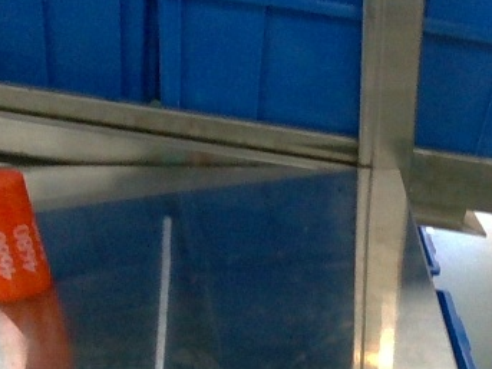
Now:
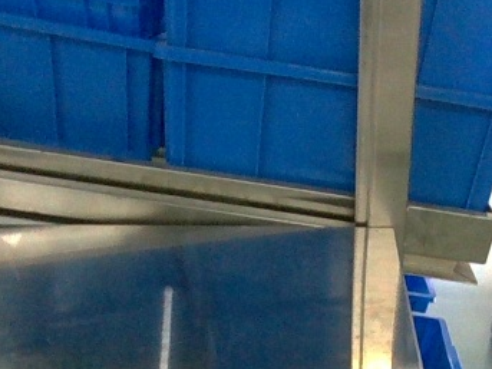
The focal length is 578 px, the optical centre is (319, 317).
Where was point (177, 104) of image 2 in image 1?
[172, 39]
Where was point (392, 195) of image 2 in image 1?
[398, 137]
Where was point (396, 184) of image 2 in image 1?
[402, 124]
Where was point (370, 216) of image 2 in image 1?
[375, 157]
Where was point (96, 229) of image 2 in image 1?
[87, 170]
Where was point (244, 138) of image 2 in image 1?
[243, 77]
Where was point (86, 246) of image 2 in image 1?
[75, 183]
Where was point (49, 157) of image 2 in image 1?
[38, 96]
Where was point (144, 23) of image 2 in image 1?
out of view
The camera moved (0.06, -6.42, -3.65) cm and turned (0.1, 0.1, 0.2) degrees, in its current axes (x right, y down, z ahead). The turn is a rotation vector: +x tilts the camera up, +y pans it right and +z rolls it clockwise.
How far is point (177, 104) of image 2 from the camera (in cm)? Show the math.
In image 1: (172, 39)
Lens distortion: small
With the camera's turn undone = (172, 39) rotated by (-0.1, -0.1, -0.2) degrees = (170, 41)
Disparity in y = 41 - 104 = -63 px
Pixels from centre = 41 - 317 = -276 px
Depth = (focal length * move down - pixels from centre * move ahead) / disparity = (578 * (-6.42) - (-276) * (-3.65)) / (-63) = (-3710.76 - 1007.4) / (-63) = -4718.16 / (-63) = 74.9 cm
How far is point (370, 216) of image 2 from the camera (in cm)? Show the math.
In image 1: (375, 157)
Lens distortion: small
With the camera's turn undone = (375, 157) rotated by (-0.1, -0.1, -0.2) degrees = (373, 158)
Disparity in y = 158 - 216 = -58 px
Pixels from centre = 158 - 317 = -159 px
Depth = (focal length * move down - pixels from centre * move ahead) / disparity = (578 * (-6.42) - (-159) * (-3.65)) / (-58) = (-3710.76 - 580.35) / (-58) = -4291.11 / (-58) = 74.0 cm
